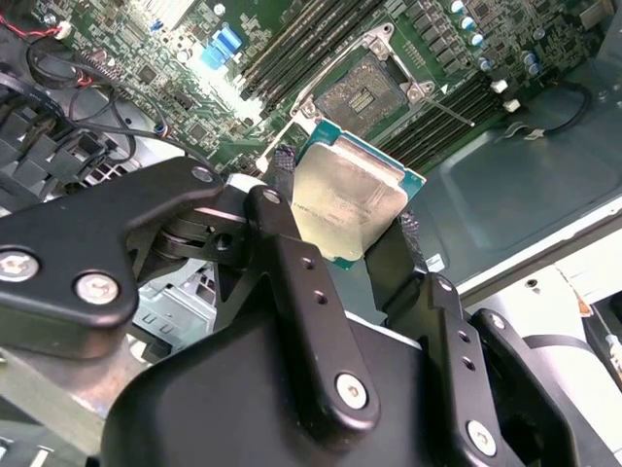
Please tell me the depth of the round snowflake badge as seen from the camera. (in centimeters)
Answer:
There isn't a round snowflake badge in this view.
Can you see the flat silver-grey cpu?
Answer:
yes
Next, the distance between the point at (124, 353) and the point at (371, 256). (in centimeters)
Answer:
10.4 cm
